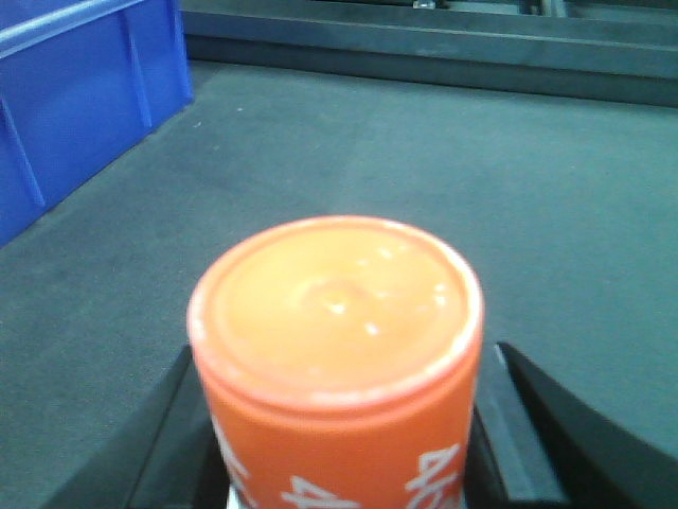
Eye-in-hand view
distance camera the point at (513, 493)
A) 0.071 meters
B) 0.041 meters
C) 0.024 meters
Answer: A) 0.071 meters
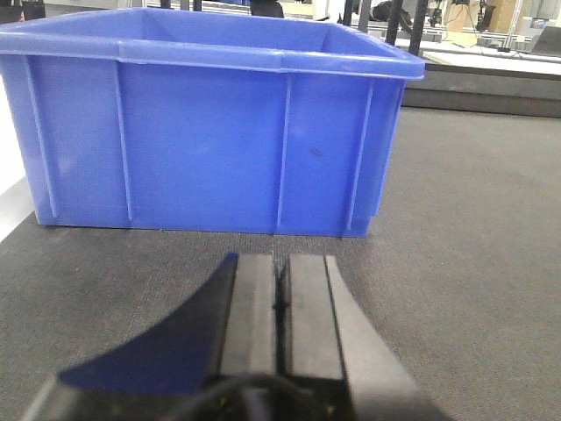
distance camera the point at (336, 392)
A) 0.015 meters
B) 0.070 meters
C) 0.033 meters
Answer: B) 0.070 meters
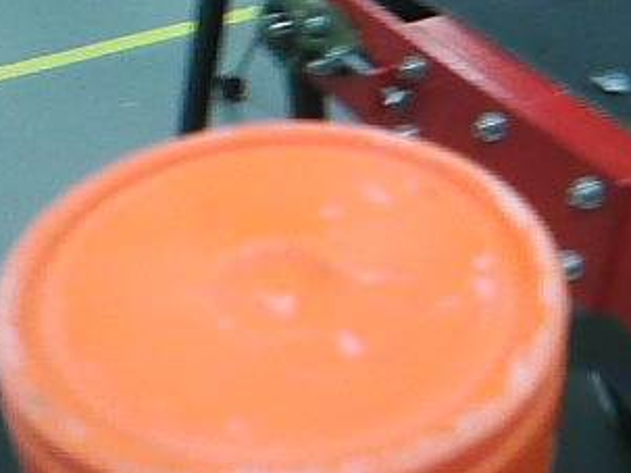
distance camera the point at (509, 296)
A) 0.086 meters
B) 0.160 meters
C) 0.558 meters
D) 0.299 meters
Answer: A) 0.086 meters
